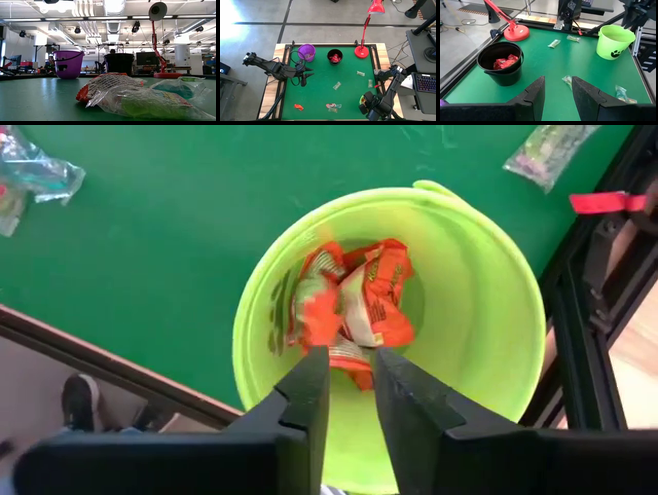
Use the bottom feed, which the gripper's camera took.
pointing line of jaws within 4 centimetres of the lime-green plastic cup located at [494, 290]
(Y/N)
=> N
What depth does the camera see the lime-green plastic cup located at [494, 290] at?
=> 18.0 centimetres
